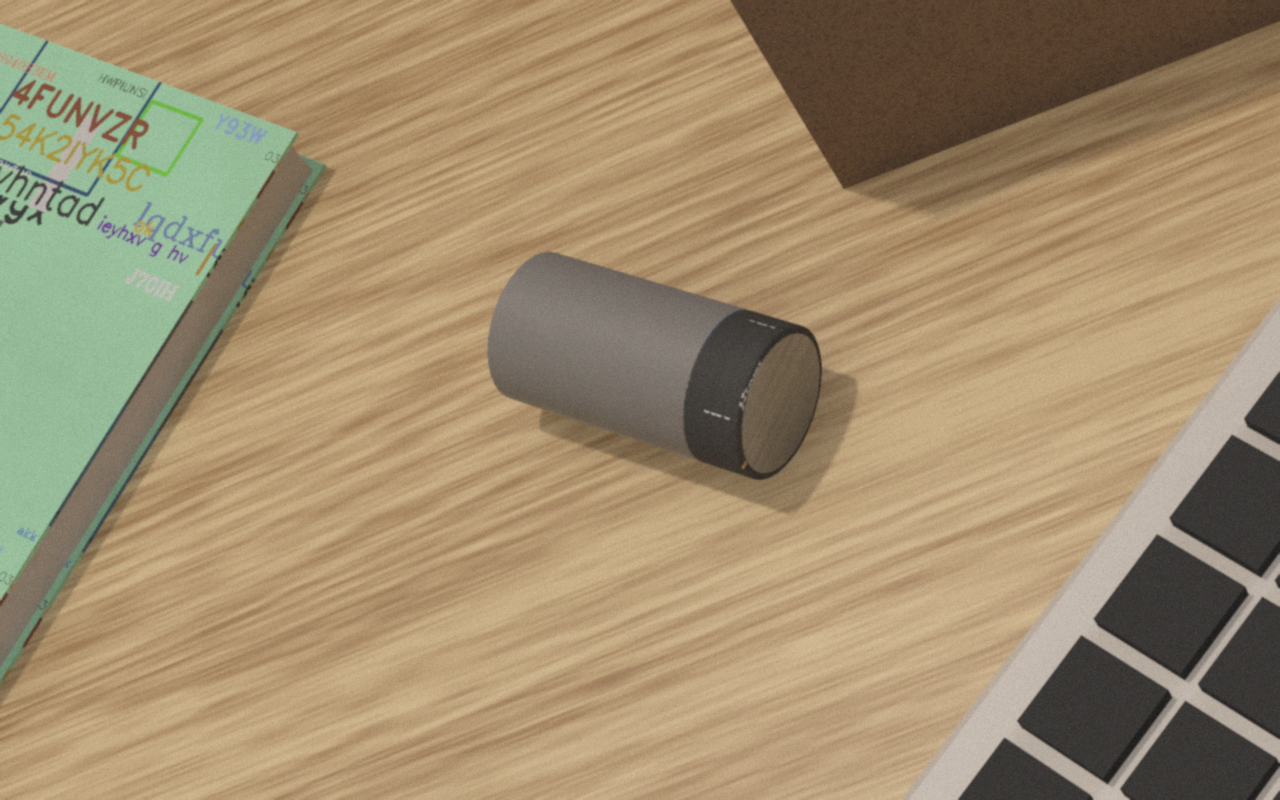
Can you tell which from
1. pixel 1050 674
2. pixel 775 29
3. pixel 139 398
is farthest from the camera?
pixel 139 398

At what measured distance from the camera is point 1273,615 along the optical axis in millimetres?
421

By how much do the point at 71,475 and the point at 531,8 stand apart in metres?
0.121

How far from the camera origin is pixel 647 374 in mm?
470

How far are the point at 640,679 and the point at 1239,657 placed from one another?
10.2cm

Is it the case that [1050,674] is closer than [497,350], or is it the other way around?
[1050,674]

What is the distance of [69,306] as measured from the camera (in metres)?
0.538

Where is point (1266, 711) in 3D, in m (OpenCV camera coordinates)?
(0.089, 0.044, 0.415)

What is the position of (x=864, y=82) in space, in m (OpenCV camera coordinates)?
(0.037, -0.052, 0.479)

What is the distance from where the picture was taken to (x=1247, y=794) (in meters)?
0.411

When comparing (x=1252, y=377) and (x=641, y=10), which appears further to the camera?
(x=641, y=10)

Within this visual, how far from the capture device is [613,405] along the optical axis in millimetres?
476

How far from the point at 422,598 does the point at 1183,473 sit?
5.25 inches

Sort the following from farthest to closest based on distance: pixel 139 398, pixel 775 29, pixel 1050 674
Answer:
pixel 139 398
pixel 775 29
pixel 1050 674

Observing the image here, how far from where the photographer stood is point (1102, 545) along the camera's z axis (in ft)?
1.442

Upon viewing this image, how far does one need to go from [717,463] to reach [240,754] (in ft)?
0.319

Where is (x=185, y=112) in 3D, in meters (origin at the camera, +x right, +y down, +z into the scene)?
(-0.085, -0.054, 0.549)

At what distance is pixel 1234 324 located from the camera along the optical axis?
464 mm

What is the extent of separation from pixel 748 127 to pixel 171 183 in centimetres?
11.0

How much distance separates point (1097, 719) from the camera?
42.4 cm

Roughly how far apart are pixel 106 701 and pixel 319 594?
0.043 m

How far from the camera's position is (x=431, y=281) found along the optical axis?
526mm
